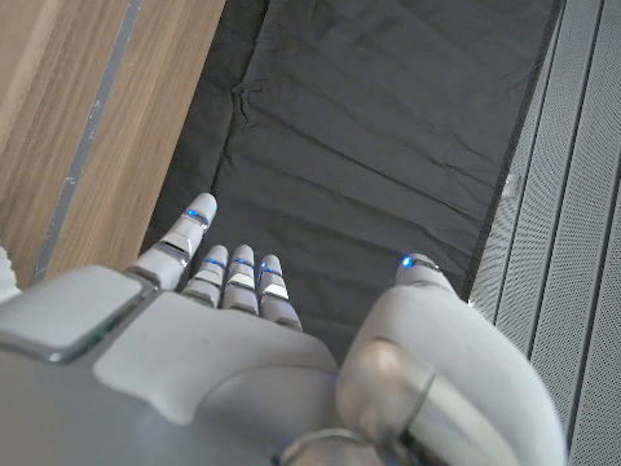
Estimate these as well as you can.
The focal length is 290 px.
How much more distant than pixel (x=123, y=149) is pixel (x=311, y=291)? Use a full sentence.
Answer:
In this image, pixel (x=311, y=291) is behind pixel (x=123, y=149) by roughly 0.389m.
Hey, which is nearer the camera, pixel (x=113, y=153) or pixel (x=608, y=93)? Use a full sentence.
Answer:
Between pixel (x=608, y=93) and pixel (x=113, y=153), the nearer to the camera turns out to be pixel (x=113, y=153).
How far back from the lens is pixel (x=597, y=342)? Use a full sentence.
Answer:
The estimated depth of pixel (x=597, y=342) from the camera is 1.106m.
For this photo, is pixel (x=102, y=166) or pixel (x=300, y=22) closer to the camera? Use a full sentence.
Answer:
Between pixel (x=102, y=166) and pixel (x=300, y=22), the one that comes first in depth is pixel (x=102, y=166).
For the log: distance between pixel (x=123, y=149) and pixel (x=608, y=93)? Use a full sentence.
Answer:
From pixel (x=123, y=149) to pixel (x=608, y=93) it is 1.933m.
